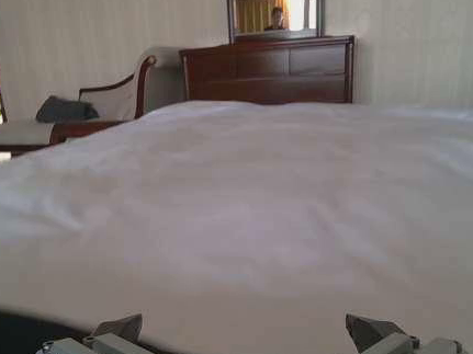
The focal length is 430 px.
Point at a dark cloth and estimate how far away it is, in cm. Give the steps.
Location: (57, 111)
Endpoints: (40, 109), (93, 109)
Apparent size = 93 - 40 = 53 px
Actual size ≈ 42.7 cm
Distance from the camera = focal length · actual size / apparent size = 430 · 42.7 / 53 = 346.4 cm
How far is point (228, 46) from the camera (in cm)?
284.0
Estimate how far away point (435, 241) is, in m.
0.36
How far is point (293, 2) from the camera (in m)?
3.01
